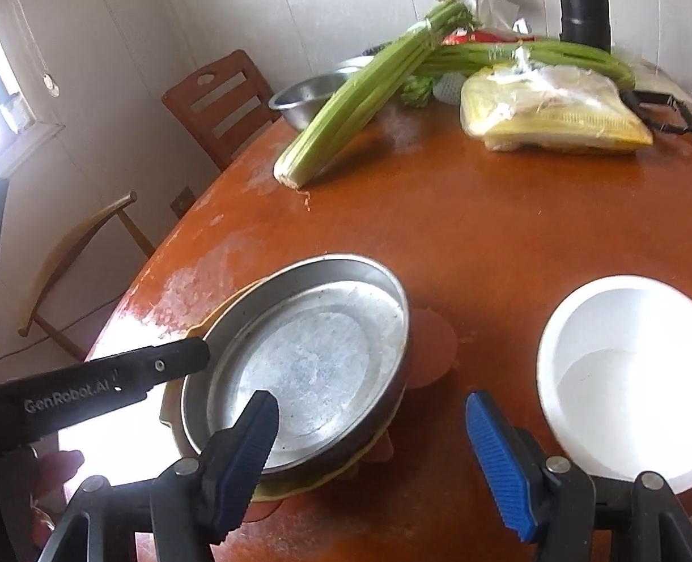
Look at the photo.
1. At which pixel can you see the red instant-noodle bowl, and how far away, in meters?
I don't see any red instant-noodle bowl in this image.
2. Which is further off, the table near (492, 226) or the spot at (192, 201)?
The spot at (192, 201)
